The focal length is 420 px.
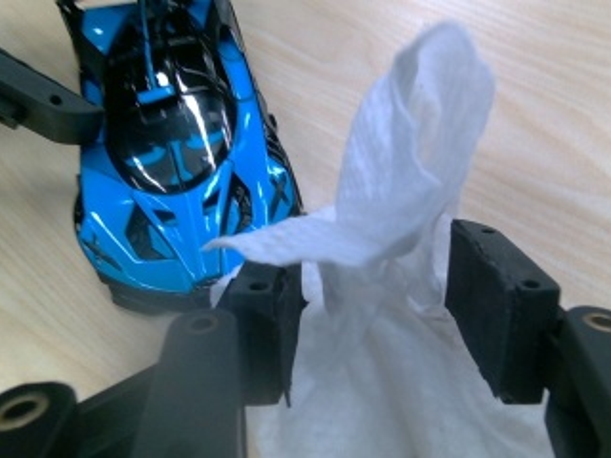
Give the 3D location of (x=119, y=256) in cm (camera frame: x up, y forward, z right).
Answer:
(-0.8, 12.4, -5.3)

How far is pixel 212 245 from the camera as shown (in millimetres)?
121

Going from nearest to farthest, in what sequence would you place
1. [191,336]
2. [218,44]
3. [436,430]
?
[191,336], [436,430], [218,44]

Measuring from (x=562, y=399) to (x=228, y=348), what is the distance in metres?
0.05

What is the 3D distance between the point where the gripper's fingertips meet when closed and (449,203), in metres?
0.04

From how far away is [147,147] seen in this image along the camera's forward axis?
0.447 ft

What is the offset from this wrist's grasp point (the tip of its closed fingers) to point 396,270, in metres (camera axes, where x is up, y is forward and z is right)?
(-0.005, 0.001, 0.007)

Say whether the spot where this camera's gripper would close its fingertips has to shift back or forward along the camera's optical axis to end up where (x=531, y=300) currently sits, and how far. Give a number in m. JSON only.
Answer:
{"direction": "back", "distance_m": 0.046}

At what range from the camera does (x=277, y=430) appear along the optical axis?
0.11 meters

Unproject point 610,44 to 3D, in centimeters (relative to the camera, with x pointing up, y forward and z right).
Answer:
(8.0, 16.7, 13.1)

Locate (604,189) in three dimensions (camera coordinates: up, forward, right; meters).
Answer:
(0.013, 0.133, 0.102)

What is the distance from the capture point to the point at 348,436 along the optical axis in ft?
0.36

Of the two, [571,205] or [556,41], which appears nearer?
[571,205]

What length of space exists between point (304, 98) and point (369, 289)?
0.10 m

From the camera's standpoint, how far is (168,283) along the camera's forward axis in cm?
12.2

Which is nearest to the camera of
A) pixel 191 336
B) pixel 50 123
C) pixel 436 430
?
pixel 191 336

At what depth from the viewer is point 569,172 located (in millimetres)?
139

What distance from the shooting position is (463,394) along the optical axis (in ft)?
0.34

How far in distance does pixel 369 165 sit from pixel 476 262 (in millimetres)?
59

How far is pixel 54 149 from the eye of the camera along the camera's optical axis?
0.591 feet

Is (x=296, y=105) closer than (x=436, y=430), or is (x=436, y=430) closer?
(x=436, y=430)

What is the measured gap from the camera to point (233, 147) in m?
0.13

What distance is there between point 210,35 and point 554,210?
0.455 feet

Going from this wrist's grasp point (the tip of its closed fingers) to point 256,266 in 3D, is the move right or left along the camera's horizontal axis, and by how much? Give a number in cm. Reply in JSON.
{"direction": "left", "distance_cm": 2.8}

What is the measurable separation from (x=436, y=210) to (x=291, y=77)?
0.318 ft

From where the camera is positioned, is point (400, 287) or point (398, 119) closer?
point (400, 287)

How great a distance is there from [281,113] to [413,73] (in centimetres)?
5.5
